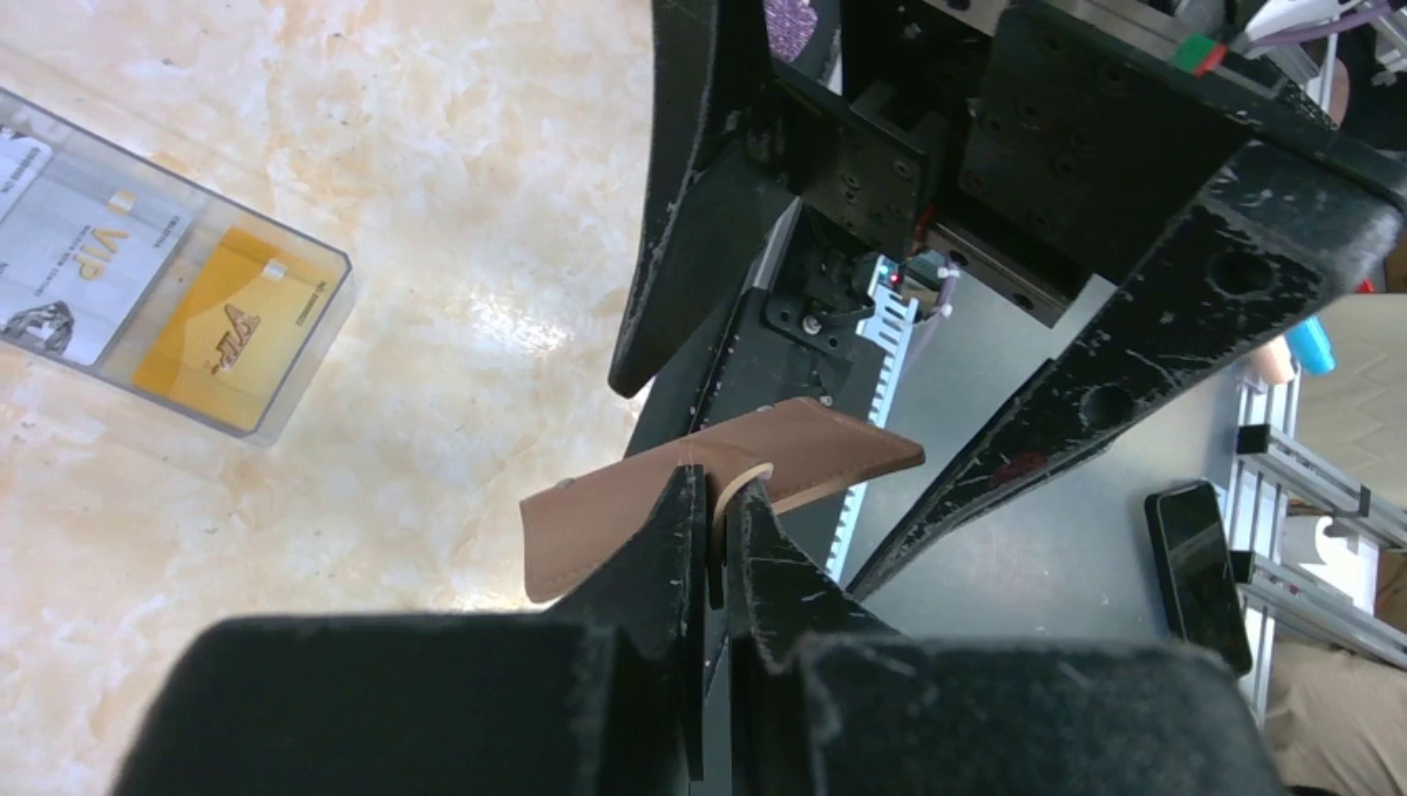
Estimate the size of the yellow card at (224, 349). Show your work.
Real size ≈ 8.5 cm
Edge pixels: (191, 408), (280, 251)
Size in the image = √((280 - 191)² + (408 - 251)²) = 180 px
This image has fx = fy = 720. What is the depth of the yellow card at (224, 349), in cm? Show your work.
Depth = focal length × real size / size in the image = 720 × 8.5 / 180 = 34.0 cm
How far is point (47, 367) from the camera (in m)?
0.33
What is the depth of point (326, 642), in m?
0.03
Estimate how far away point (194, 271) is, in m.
0.34
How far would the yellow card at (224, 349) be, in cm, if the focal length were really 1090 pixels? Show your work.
Depth = focal length × real size / size in the image = 1090 × 8.5 / 180 = 51.5 cm
